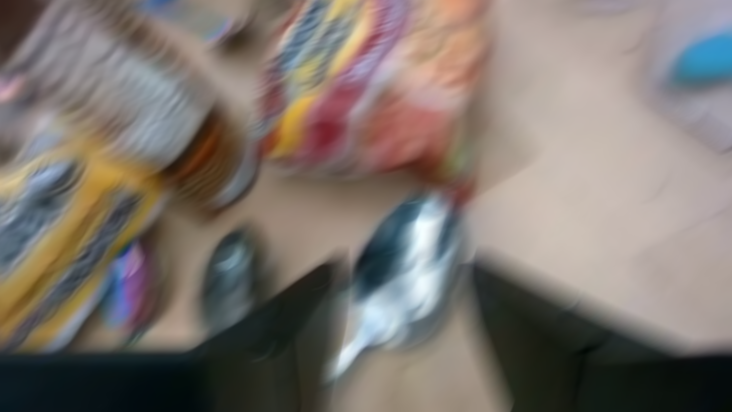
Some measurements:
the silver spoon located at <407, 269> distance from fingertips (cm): 2.9
